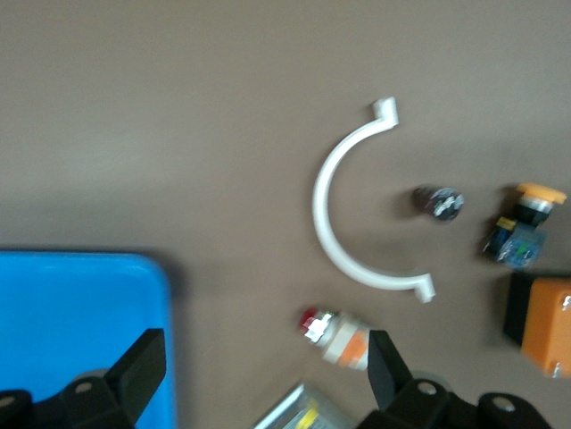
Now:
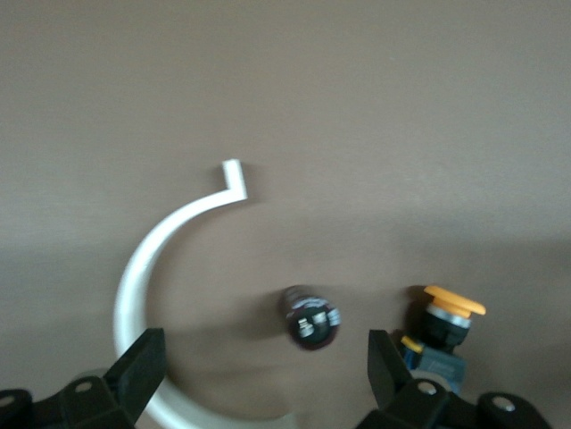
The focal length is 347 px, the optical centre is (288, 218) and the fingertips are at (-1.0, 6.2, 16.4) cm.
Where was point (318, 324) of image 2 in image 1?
[448, 205]
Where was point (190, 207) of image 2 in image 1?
[359, 133]
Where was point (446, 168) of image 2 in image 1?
[542, 94]
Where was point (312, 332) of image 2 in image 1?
[443, 211]
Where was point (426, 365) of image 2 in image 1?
[516, 236]
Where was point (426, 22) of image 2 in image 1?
out of view
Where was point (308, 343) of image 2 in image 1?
[439, 220]
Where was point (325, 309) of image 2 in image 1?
[454, 195]
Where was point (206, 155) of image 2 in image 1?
[363, 95]
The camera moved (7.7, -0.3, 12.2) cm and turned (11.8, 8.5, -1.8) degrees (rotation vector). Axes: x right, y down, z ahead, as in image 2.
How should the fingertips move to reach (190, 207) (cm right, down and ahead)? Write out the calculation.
In image 1: (359, 133)
Lens distortion: small
Corrected for the turn = (359, 133) rotated by (-11.8, -8.5, 1.8) degrees = (307, 208)
Disparity in x = 307 - 190 = 117 px
Pixels from centre = 307 - 288 = 19 px
Depth = (focal length * move right - pixels from centre * move ahead) / disparity = (347 * 7.7 - 19 * 12.2) / 117 = (2671.9 - 231.8) / 117 = 2440.1 / 117 = 20.9 cm
Right of the camera = (x - centre x) * depth / focal length = (190 - 288) * 20.9 / 347 = -5.9 cm
Down from the camera = (y - centre y) * depth / focal length = (207 - 218) * 20.9 / 347 = -0.7 cm
From the fingertips = (right, down, depth) - fingertips = (-5.9, -0.7, 20.9) - (-1.0, 6.2, 16.4) = (-4.9, -6.9, 4.5) cm
Between the fingers? no
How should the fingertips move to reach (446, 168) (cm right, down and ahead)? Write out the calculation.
In image 1: (542, 94)
Lens distortion: small, but the parallax is too slight for a reliable depth
Estimated depth ≈ 25.1 cm
Right of the camera = (x - centre x) * depth / focal length = (446 - 288) * 25.1 / 347 = 11.4 cm
Down from the camera = (y - centre y) * depth / focal length = (168 - 218) * 25.1 / 347 = -3.6 cm
From the fingertips = (right, down, depth) - fingertips = (11.4, -3.6, 25.1) - (-1.0, 6.2, 16.4) = (12.4, -9.8, 8.7) cm
Between the fingers? no
